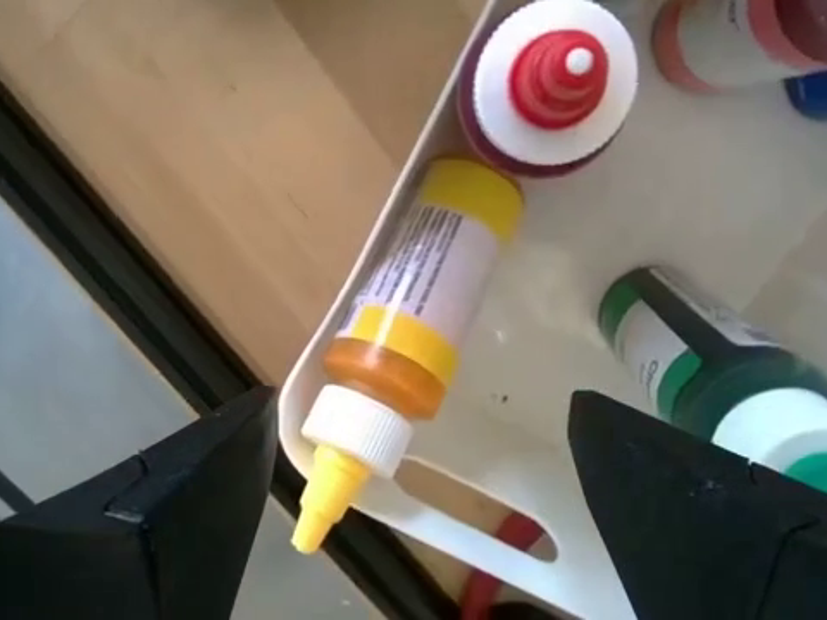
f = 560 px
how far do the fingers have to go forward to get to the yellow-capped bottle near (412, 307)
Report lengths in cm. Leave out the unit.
4.0
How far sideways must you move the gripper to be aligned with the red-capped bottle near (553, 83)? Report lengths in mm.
right by 19
